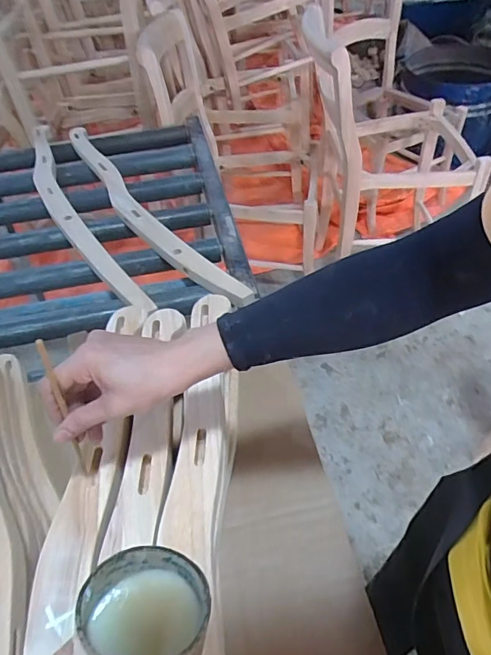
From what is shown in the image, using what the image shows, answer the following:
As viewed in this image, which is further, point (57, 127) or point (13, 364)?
point (57, 127)

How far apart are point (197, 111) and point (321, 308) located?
1.59 m

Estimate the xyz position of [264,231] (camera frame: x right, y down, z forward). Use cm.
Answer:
(8.8, -43.8, 211.6)

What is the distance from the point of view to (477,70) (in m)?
2.30

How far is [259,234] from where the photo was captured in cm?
212.5

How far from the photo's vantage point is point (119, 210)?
1092 mm

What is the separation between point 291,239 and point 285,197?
1.678 ft

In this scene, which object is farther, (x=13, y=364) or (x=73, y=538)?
(x=13, y=364)

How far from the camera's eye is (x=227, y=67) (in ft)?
6.71

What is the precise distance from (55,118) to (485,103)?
75.11 inches

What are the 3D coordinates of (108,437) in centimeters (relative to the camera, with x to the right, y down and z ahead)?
(-14.6, 11.7, 49.7)

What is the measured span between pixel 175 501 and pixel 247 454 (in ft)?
0.80

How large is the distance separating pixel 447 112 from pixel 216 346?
2.08 m

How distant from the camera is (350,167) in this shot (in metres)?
1.51

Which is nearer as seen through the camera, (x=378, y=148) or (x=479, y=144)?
(x=378, y=148)

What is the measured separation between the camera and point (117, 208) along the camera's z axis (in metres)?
1.09

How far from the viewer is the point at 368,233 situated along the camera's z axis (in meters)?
2.22

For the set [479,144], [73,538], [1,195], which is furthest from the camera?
[479,144]

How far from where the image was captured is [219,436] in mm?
497

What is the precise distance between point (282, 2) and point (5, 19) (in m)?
1.05

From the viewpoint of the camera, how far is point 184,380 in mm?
391

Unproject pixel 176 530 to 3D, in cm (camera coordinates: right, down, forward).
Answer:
(-6.4, 18.6, 42.8)

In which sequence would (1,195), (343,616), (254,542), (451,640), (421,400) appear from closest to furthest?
(451,640)
(343,616)
(254,542)
(1,195)
(421,400)
